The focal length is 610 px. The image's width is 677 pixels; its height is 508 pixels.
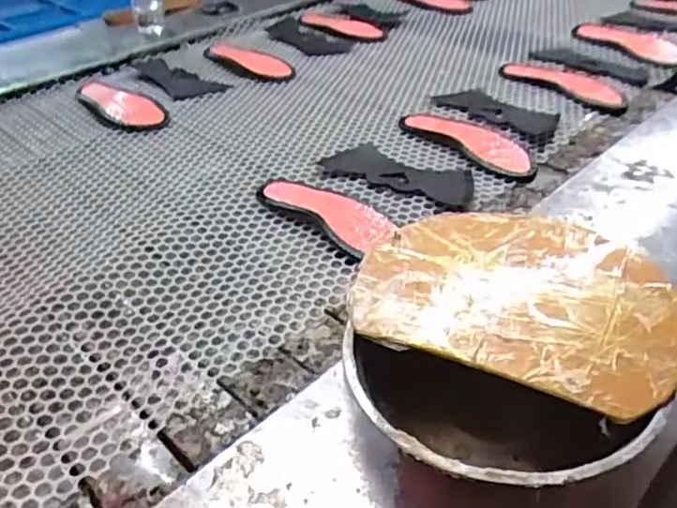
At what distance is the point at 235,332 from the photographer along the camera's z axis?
58.2 cm

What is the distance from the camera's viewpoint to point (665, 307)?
1.454 feet

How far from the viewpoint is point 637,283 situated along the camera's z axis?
45.8 centimetres

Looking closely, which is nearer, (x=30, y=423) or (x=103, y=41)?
(x=30, y=423)

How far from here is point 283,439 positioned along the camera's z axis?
45.8cm

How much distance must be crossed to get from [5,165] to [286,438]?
25.71 inches

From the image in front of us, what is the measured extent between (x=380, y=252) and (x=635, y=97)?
2.066ft

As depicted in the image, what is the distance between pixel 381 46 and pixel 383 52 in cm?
1.2

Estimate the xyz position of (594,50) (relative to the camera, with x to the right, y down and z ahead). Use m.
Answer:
(0.454, -0.361, 1.073)

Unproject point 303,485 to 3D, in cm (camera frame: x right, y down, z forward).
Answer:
(-2.5, 16.4, 42.9)

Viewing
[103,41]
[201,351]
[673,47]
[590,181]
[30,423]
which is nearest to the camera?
[30,423]

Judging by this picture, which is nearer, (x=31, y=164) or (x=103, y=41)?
(x=31, y=164)

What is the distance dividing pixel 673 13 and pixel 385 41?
1.937 ft

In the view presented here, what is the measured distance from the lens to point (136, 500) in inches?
17.85

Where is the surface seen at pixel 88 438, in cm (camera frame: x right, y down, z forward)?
(-20.5, 15.1, 49.8)

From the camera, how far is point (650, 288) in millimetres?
456

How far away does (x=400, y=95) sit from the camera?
955 mm

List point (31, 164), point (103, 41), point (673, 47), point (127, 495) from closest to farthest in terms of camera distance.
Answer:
1. point (127, 495)
2. point (31, 164)
3. point (673, 47)
4. point (103, 41)

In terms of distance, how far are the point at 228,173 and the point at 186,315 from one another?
284mm

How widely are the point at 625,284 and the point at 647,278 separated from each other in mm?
20

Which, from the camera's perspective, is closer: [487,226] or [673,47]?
[487,226]

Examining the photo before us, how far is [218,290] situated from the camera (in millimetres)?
635

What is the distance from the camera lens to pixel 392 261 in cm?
50.7
